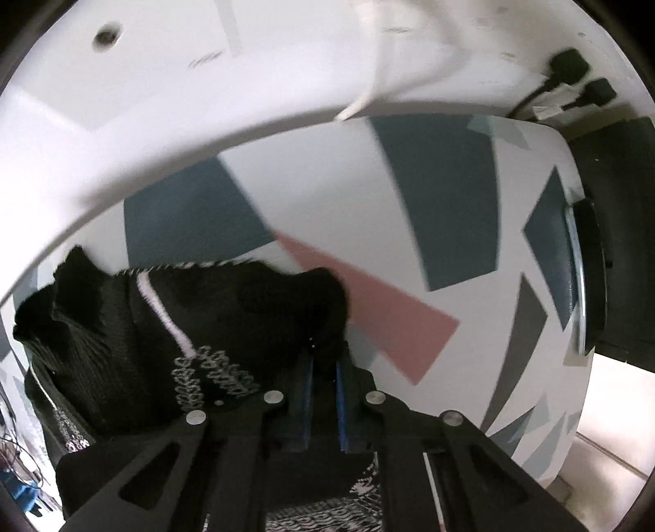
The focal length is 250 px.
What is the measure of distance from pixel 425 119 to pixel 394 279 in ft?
0.40

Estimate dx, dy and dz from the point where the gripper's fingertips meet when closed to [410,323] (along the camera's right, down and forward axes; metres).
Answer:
(0.054, -0.008, 0.026)

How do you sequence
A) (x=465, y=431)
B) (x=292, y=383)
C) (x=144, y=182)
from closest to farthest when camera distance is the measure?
1. (x=465, y=431)
2. (x=292, y=383)
3. (x=144, y=182)

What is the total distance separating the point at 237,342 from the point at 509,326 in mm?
198

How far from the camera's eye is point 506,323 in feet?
0.53

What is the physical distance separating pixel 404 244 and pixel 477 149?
0.352ft

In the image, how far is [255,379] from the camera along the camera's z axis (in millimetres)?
123

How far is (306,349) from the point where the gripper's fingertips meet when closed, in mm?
12

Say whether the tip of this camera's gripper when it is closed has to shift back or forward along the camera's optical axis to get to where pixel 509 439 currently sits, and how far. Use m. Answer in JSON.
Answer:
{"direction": "forward", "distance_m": 0.044}

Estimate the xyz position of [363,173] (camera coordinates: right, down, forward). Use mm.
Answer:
(24, -67, 147)

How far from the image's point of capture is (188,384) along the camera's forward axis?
0.382 feet

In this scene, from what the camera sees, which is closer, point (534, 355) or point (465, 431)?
point (465, 431)

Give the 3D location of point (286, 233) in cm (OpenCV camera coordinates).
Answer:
(-2.3, -2.8, 14.7)

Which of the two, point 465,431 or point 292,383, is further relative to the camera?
point 292,383

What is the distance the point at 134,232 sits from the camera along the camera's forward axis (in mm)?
138

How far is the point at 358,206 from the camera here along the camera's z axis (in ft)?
0.49

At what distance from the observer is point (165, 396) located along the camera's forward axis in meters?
0.11

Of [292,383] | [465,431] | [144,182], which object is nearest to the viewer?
[465,431]

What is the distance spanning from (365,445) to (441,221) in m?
0.14

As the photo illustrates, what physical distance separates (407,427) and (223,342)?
3.71 inches

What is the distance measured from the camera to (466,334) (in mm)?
159

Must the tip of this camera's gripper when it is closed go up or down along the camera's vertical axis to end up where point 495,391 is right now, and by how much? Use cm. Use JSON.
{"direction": "down", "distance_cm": 6.0}

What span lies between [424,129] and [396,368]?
0.17 metres

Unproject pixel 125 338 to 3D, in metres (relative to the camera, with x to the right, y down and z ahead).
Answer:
(-0.112, 0.033, 0.106)

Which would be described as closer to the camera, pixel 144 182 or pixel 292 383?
pixel 292 383

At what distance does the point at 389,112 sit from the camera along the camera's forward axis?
0.482 feet

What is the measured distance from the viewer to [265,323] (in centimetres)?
12.2
